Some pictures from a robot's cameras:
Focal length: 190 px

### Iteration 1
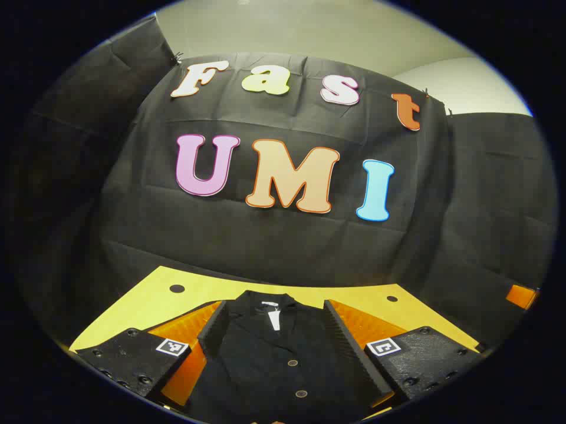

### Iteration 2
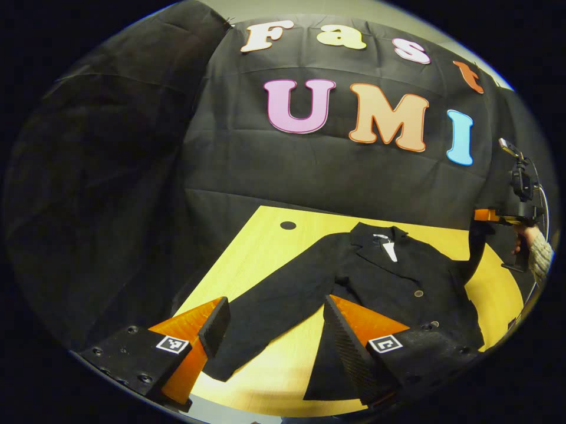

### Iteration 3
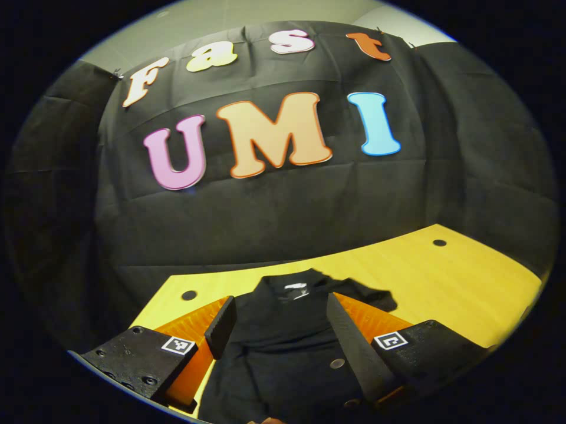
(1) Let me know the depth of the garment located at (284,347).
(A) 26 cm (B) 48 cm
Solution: A
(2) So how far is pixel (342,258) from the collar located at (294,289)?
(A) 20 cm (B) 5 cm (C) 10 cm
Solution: A
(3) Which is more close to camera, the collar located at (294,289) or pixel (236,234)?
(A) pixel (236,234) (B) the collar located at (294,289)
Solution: B
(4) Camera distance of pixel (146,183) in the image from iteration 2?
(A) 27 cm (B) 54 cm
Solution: B
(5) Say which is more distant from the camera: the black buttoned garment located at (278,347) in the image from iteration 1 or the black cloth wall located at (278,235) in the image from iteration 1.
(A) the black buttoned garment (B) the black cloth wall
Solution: B
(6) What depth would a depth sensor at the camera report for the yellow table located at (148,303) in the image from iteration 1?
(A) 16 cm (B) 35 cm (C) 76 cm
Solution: B
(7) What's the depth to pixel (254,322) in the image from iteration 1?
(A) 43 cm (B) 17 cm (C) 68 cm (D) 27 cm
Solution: A
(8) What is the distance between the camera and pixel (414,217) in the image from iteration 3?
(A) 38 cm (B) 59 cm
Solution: B
